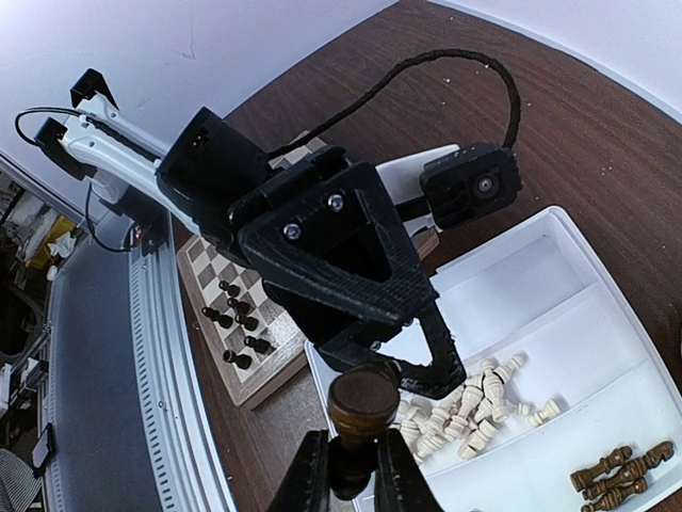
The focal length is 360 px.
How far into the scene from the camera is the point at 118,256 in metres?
0.67

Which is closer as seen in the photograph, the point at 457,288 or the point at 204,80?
the point at 457,288

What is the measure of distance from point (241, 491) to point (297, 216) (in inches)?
13.78

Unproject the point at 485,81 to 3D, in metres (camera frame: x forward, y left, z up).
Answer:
(0.462, -0.203, 0.251)

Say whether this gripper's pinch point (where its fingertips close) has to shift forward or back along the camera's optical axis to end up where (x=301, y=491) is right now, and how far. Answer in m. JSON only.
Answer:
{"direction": "back", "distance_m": 0.029}

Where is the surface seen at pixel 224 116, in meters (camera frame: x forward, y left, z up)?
(0.791, 0.292, 0.326)

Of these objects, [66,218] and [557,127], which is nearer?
[557,127]

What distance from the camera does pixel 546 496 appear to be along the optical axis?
0.714 feet

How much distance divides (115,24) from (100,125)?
50.6 centimetres

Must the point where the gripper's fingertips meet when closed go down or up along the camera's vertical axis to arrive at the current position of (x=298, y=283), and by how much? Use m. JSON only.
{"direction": "up", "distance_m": 0.044}

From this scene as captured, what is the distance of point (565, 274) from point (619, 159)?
0.17m

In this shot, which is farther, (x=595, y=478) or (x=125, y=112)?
(x=125, y=112)

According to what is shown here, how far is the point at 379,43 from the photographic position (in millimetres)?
630

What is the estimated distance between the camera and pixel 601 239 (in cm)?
29.8

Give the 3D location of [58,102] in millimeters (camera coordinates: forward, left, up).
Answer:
(573, 637, 332)

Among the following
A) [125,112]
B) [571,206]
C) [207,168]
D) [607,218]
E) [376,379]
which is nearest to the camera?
[376,379]

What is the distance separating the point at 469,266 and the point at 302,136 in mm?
364

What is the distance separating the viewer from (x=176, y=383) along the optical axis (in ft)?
1.45

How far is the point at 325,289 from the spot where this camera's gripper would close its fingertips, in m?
0.05

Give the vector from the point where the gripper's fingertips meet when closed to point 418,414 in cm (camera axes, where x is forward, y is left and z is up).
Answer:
(19.3, -6.0, -8.3)

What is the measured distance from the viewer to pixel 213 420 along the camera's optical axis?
389 millimetres

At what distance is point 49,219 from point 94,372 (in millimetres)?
517

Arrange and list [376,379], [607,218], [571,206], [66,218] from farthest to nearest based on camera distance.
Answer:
[66,218]
[571,206]
[607,218]
[376,379]

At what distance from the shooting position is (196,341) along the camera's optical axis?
461 millimetres

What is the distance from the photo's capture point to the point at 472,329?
31.7 centimetres

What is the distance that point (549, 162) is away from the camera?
1.186 ft
